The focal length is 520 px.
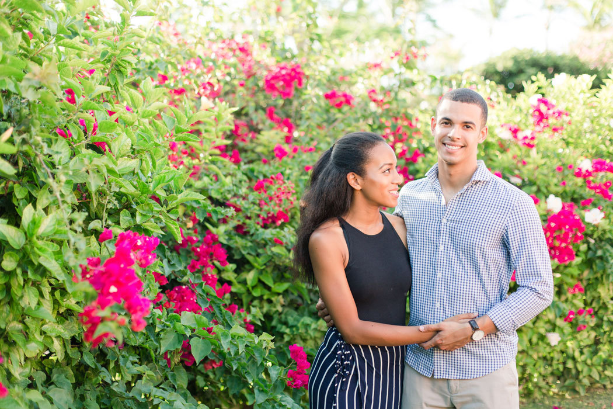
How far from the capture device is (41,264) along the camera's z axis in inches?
54.8

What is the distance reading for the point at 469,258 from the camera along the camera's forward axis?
2.15 metres

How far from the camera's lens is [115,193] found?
180 centimetres

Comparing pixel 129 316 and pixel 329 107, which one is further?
pixel 329 107

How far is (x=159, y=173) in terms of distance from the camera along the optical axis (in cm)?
179

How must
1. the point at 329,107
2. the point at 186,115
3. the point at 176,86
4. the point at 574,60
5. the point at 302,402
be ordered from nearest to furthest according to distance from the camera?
1. the point at 186,115
2. the point at 302,402
3. the point at 176,86
4. the point at 329,107
5. the point at 574,60

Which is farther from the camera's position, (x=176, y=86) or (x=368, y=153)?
(x=176, y=86)

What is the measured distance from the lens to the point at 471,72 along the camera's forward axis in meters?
5.18

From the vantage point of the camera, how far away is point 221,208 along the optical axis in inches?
115

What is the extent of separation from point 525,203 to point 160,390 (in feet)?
5.32

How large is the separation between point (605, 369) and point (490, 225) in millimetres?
2654

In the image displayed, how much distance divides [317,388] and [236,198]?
151 cm

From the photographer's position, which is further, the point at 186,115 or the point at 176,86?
the point at 176,86

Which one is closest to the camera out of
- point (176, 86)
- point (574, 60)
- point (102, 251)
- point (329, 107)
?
point (102, 251)

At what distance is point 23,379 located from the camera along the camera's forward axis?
146 centimetres

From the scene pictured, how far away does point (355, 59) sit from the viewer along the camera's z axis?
229 inches

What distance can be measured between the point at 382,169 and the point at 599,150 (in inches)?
118

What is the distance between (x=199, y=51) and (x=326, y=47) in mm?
1313

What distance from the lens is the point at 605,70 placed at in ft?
35.0

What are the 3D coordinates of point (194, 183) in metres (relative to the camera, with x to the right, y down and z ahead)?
(-0.68, -0.12, 3.10)

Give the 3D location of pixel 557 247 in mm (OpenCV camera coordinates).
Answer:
(1664, 284, 3420)

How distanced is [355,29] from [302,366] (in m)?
21.8

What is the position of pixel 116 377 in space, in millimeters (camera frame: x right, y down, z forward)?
(-726, 662, 1974)
